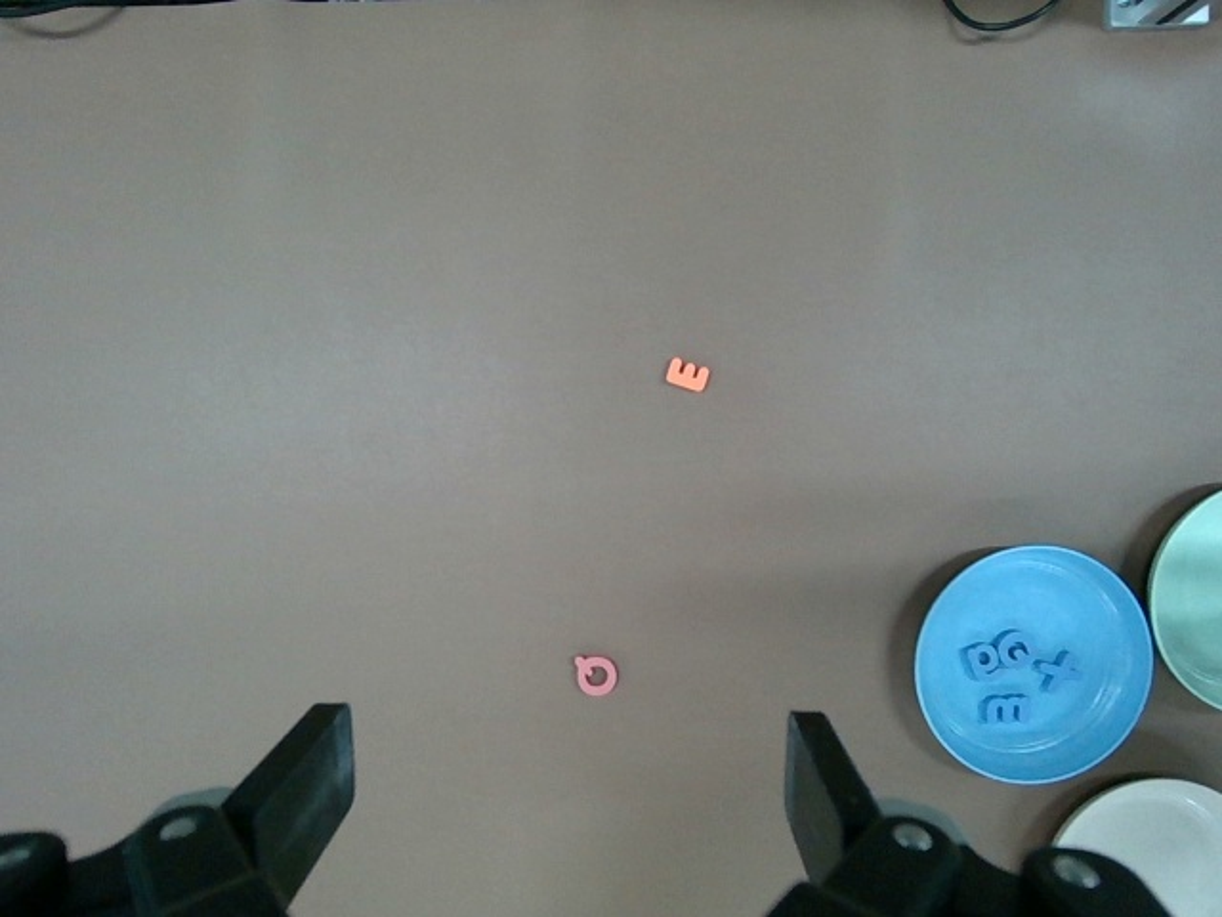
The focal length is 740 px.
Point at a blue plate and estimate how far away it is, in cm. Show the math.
Position in the image: (1108, 621)
Endpoints: (915, 664), (1154, 664)
Span in pixels = 1154 - 915 = 239 px
Actual span ≈ 19.7 cm
Depth = focal length · actual span / span in pixels = 740 · 19.7 / 239 = 61.0 cm
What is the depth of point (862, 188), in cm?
60.9
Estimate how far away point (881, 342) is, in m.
0.614
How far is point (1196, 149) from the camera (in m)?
0.615
